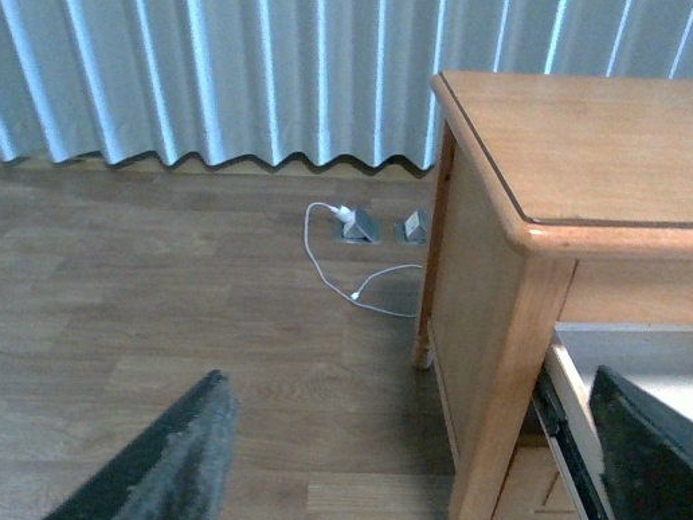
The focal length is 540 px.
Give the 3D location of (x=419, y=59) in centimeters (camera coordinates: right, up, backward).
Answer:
(21.0, 57.1, -155.4)

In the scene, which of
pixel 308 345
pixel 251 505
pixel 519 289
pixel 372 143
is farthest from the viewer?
pixel 372 143

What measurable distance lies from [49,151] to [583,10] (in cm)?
162.4

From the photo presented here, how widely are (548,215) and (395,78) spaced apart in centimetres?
131.8

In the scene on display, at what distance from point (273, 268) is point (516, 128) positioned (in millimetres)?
824

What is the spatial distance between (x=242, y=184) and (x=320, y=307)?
67.2cm

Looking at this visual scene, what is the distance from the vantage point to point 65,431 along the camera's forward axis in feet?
2.784

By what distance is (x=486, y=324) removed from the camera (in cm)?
50.0

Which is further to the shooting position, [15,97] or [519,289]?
[15,97]

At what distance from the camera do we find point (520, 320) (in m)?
0.417

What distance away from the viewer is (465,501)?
0.571 metres

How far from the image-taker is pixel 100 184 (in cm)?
164.5

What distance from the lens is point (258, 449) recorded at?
0.828 metres

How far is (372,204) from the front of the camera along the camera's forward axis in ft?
5.131

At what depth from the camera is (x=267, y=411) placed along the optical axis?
892 mm

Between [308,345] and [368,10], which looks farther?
[368,10]

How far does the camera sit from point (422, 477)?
2.571 ft

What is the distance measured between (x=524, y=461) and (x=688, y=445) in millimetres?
497

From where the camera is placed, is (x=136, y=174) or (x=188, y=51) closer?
(x=188, y=51)

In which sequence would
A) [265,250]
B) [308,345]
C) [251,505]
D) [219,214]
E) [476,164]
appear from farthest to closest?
1. [219,214]
2. [265,250]
3. [308,345]
4. [251,505]
5. [476,164]

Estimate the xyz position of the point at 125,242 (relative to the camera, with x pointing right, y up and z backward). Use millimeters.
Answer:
(-555, 43, -1352)

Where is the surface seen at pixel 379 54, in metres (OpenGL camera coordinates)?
(0.092, 0.574, -1.523)

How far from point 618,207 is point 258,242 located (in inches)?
41.89
